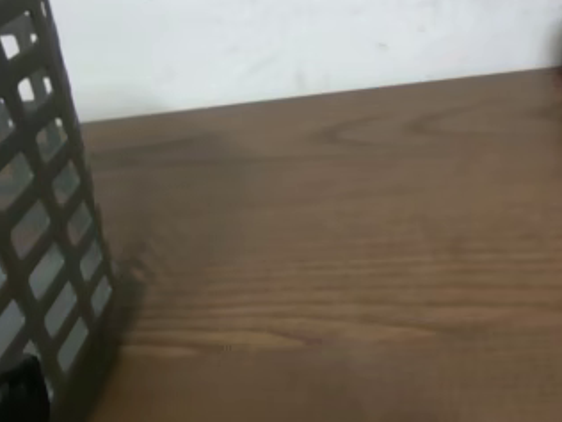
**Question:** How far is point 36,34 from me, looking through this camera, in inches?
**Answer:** about 10.1 inches

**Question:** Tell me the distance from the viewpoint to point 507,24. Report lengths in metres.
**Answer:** about 0.549 metres

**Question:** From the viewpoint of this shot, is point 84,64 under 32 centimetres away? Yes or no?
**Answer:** no

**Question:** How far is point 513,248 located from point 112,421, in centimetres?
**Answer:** about 25.1 centimetres

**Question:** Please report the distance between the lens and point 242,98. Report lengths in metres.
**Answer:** about 0.619 metres

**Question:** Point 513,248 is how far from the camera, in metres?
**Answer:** about 0.356 metres

